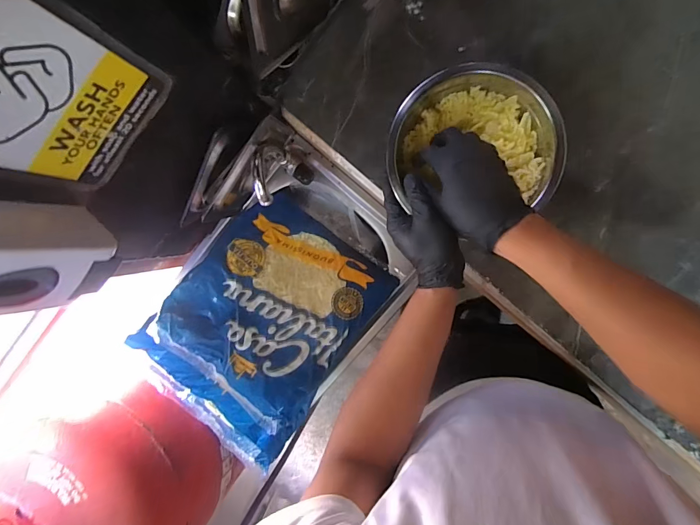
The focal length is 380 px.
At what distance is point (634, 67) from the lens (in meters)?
0.492

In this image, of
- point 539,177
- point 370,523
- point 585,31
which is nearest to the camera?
point 370,523

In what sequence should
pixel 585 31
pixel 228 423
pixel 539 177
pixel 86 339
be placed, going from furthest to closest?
pixel 86 339
pixel 228 423
pixel 585 31
pixel 539 177

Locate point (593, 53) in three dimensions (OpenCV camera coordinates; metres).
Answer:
(0.323, -0.277, 0.498)

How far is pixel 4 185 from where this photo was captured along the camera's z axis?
0.299 metres

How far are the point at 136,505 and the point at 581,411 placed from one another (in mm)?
584

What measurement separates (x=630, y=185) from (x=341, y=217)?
46.7cm

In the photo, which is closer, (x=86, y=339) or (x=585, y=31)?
(x=585, y=31)

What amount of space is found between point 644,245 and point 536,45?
0.311m

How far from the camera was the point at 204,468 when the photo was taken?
2.055ft

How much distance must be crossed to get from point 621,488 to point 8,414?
1.012 metres

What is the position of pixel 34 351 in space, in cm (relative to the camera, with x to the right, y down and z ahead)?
(-65.1, 18.4, 77.1)

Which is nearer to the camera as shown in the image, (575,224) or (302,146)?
(575,224)

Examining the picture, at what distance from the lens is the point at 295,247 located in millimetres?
649

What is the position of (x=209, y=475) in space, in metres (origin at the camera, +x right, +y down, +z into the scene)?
(-0.237, 0.358, 0.632)

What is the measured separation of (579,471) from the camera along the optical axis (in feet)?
0.945

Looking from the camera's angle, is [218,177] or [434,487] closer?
[434,487]

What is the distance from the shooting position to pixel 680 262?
50.5 cm

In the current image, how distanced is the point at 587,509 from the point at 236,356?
0.471 m

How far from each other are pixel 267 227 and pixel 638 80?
57.4 cm

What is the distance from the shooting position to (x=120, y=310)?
1.018 metres

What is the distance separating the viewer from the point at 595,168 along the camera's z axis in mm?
515

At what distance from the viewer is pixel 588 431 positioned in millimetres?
361
